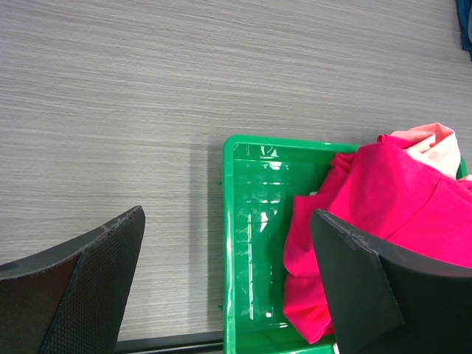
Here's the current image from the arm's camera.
**Question:** Where should a robot be, left or right of the pink cloth seen at (397,198), to pull it away from the side edge of the picture it's nearest?
**Answer:** left

**Question:** In an upside-down mirrored copy of this picture, flipped only top to bottom, which half holds the part of the pink cloth seen at (397,198): left or right?
**Answer:** right

